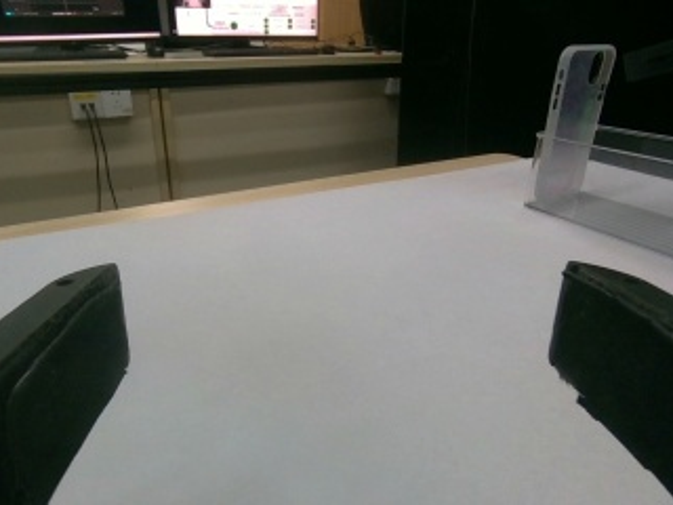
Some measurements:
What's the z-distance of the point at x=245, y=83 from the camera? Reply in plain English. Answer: The distance from the camera to the point at x=245, y=83 is 1143 mm.
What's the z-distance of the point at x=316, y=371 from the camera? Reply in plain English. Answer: The distance from the camera to the point at x=316, y=371 is 243 mm.
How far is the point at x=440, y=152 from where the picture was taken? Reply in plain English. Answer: Seen from the camera, the point at x=440, y=152 lies at a depth of 1602 mm.
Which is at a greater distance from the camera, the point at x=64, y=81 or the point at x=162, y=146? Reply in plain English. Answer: Comparing how far the point at x=64, y=81 and the point at x=162, y=146 are from the camera, the farther is the point at x=162, y=146.
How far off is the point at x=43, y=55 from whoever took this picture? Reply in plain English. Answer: The camera's distance to the point at x=43, y=55 comes out to 1273 mm.
